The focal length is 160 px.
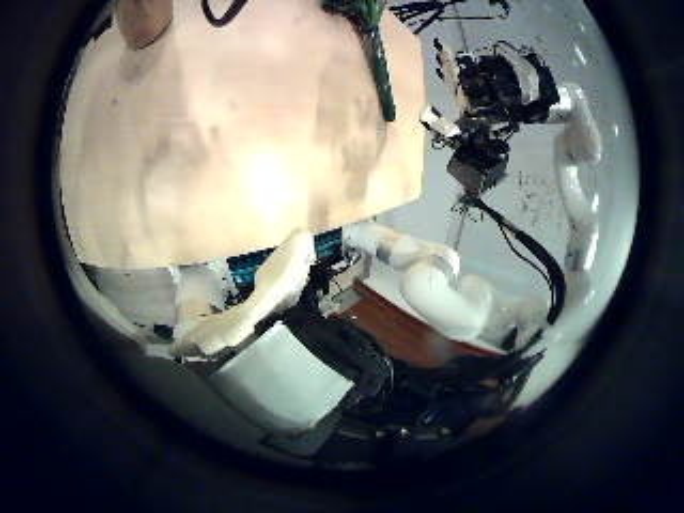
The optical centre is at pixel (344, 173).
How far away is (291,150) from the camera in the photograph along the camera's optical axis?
12.16 inches

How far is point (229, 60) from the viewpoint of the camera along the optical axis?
203 millimetres

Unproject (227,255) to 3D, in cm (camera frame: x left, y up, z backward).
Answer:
(22.3, -15.7, -24.4)

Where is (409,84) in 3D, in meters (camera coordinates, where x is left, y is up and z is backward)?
(-0.254, 0.348, -0.559)

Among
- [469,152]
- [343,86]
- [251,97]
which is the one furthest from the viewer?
[343,86]

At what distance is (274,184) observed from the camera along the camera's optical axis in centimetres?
29.4

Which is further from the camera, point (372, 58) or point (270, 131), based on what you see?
point (372, 58)

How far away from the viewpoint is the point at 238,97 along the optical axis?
0.751 feet

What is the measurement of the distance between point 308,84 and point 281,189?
223 millimetres

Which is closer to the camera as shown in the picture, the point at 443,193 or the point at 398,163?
the point at 398,163

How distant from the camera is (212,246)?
0.737 ft

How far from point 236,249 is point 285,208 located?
0.421ft

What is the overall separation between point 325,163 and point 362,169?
4.78 inches

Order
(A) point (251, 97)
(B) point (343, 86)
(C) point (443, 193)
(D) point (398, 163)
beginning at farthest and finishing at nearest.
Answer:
(C) point (443, 193)
(D) point (398, 163)
(B) point (343, 86)
(A) point (251, 97)

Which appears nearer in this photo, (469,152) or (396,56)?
(469,152)

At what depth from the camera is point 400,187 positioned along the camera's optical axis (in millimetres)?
594

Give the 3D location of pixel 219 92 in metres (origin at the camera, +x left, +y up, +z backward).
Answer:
(0.208, 0.133, -0.206)

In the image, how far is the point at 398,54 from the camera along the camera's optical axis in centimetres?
49.9

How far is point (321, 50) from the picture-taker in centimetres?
31.1

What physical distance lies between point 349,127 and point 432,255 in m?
0.35

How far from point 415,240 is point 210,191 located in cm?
44.4

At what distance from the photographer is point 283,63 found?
0.27 m

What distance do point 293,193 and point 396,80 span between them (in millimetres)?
499
